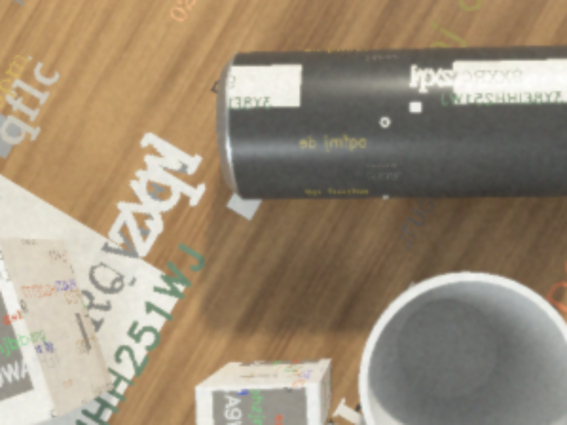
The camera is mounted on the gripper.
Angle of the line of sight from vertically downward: 9 degrees
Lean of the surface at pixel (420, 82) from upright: 70 degrees
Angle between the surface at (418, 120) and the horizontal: 8 degrees
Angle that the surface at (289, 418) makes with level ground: 0 degrees
